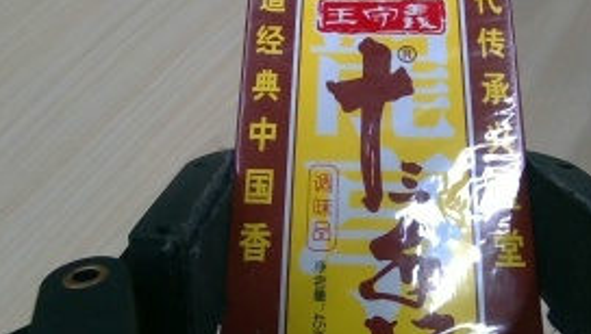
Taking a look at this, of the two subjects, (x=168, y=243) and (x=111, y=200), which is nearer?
(x=168, y=243)

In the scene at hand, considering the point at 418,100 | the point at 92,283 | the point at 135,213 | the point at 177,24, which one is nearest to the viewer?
the point at 92,283

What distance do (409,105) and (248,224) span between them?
37mm

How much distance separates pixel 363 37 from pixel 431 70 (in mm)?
15

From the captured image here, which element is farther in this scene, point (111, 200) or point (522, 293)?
point (111, 200)

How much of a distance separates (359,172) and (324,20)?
0.032 metres

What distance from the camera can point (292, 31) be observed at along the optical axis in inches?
3.67

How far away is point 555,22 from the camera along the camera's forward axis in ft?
0.791

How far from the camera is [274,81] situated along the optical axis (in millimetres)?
91

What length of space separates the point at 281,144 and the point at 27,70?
26.8 centimetres

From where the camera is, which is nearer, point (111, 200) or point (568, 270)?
point (568, 270)

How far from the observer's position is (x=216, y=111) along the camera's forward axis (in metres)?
0.253

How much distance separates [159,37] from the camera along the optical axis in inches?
11.41

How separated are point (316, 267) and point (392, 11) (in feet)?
0.170

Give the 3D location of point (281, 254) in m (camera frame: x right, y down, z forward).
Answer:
(-0.002, 0.015, 0.083)

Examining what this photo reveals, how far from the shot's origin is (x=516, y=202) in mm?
80

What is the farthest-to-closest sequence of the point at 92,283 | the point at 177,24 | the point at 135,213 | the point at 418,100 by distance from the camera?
1. the point at 177,24
2. the point at 135,213
3. the point at 418,100
4. the point at 92,283

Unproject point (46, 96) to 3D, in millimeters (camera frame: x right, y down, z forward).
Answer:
(-142, -41, 282)

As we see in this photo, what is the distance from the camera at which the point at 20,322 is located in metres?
0.215

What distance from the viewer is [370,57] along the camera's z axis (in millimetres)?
90

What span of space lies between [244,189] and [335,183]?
1.7 centimetres

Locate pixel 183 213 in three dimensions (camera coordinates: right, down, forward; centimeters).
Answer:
(-1.6, 0.7, 7.2)

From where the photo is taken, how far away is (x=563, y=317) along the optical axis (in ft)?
0.245
